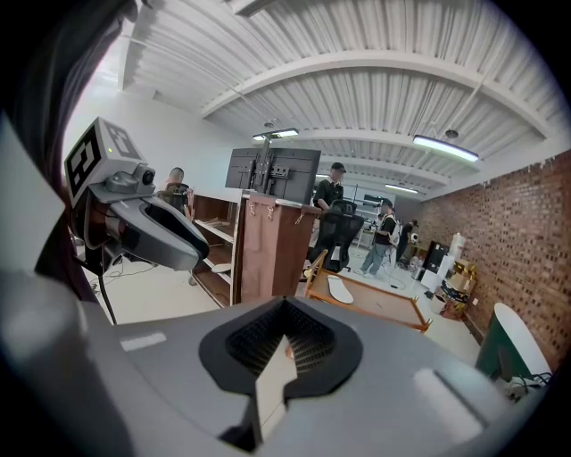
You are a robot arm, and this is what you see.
- Which is at less depth: the surface at (228, 112) or the surface at (235, 123)?
= surface at (228, 112)
- Camera distance of the surface at (402, 202) in cm? A rough figure will do. Digits only.
= 449
- Estimate how far from the lens the surface at (211, 303) is. Report lengths in cm. A rough figure will do. Digits only.
= 115
- Q: distance between the surface at (235, 123) and the surface at (402, 202) in cm? A rough figure will do. Digits only.
= 652
- Say which is more distant from the camera: the surface at (211, 122) or the surface at (194, 308).
= surface at (211, 122)
- Less than 700 centimeters from the camera: is that where the surface at (405, 228) is?
= yep
